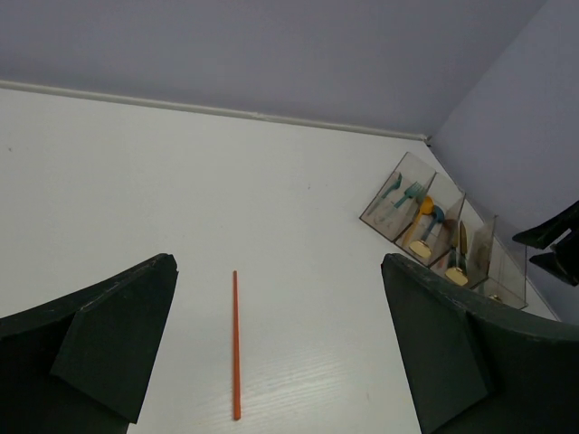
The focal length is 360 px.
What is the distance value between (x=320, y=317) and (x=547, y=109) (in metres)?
0.69

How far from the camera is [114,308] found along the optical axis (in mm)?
103

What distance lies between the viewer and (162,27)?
23.14 inches

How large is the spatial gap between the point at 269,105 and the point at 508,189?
1.973 ft

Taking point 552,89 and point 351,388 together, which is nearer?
point 351,388

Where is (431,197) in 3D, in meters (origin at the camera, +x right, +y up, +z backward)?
(0.320, 0.056, -0.808)

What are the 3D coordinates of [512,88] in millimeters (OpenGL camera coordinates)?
(521, 317, -827)

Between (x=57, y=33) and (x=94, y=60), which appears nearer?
(x=57, y=33)

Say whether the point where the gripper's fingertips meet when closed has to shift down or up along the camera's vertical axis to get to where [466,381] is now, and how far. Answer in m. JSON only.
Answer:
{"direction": "down", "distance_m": 0.020}

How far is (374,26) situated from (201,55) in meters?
0.35

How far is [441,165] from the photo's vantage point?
39.50 inches

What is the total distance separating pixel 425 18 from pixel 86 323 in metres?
0.83

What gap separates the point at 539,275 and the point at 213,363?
2.439 feet

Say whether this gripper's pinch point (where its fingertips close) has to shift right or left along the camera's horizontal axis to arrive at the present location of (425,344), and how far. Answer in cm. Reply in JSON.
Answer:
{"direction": "right", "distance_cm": 4.6}

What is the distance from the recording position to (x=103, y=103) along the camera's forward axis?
0.61 m

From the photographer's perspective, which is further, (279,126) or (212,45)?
(279,126)

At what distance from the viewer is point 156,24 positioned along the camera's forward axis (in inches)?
22.87

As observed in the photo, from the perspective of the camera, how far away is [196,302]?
0.45 meters

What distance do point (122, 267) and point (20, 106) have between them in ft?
1.08

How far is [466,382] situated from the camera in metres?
0.08

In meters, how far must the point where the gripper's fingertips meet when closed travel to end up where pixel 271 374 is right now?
0.32

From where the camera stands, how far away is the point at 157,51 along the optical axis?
2.025 ft

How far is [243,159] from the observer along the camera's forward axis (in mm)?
654

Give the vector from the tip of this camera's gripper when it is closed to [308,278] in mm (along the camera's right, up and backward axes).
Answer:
(30, -68, -386)

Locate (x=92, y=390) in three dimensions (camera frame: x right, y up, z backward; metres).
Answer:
(-0.052, -0.044, -0.092)

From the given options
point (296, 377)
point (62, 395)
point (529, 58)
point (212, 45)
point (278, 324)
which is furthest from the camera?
point (529, 58)

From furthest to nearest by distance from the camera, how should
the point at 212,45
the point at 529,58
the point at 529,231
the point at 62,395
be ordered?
1. the point at 529,58
2. the point at 212,45
3. the point at 529,231
4. the point at 62,395
